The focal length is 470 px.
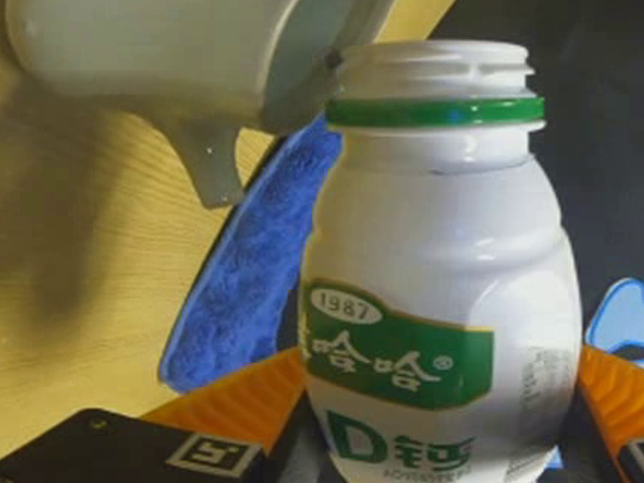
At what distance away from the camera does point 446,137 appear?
0.074 meters

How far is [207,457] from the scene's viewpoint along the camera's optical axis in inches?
3.12

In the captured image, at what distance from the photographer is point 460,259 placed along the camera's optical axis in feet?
0.249

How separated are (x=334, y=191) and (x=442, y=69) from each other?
0.110ft

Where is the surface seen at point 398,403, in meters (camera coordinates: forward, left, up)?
(0.088, -0.014, -0.038)

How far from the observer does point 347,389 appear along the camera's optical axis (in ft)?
0.312

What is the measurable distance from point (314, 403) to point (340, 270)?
0.047m

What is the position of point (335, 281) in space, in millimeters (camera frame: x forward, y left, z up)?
(86, -2, -8)

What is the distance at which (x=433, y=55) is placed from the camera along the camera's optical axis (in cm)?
7.3

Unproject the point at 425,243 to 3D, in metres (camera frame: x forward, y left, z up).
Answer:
(0.077, -0.017, 0.000)

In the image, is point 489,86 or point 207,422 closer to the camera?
point 489,86

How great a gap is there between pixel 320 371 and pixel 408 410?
0.073ft

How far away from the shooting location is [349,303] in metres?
0.085

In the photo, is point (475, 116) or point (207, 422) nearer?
point (475, 116)

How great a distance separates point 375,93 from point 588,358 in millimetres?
104

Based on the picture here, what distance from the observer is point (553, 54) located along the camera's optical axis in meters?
0.526

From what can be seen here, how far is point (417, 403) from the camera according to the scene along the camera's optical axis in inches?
3.39

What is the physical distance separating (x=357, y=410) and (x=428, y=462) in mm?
23

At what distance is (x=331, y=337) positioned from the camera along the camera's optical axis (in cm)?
9.2

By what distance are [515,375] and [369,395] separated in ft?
0.100
